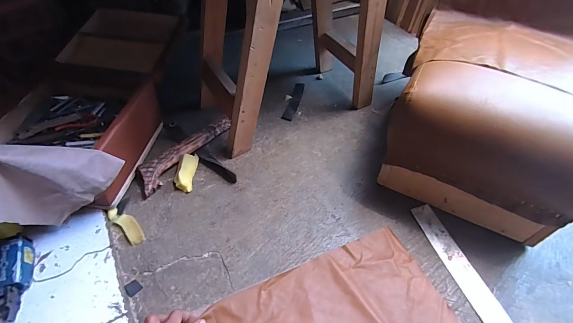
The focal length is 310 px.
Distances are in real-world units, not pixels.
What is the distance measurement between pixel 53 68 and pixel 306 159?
0.65 m

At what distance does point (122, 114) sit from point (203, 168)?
0.677 ft

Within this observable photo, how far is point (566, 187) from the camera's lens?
1.672ft

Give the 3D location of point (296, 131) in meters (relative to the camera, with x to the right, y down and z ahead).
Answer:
(0.028, -0.080, 0.825)

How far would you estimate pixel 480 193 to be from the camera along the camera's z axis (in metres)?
0.61

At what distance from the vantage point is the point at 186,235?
2.050 ft

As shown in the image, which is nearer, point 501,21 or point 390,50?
point 501,21

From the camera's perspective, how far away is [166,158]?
2.356 feet

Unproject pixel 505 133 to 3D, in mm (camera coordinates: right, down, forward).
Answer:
(361, -46, 503)

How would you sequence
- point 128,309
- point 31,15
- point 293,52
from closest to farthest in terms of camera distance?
point 128,309 → point 31,15 → point 293,52

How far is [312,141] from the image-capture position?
80.3 cm

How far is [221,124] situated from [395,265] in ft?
1.73

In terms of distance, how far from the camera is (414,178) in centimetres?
65.8

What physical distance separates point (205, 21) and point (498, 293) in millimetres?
823

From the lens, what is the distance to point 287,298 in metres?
0.55

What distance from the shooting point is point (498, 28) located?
655mm

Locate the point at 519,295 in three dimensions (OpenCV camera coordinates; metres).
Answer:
(0.435, 0.249, 0.569)

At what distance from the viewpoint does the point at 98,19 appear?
32.14 inches

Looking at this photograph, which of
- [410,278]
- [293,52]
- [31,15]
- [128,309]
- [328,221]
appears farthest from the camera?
[293,52]

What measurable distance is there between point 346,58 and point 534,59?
0.43 meters

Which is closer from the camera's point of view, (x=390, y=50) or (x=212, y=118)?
(x=212, y=118)

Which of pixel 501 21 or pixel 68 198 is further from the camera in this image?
pixel 501 21

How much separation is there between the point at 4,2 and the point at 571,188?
1.19 metres
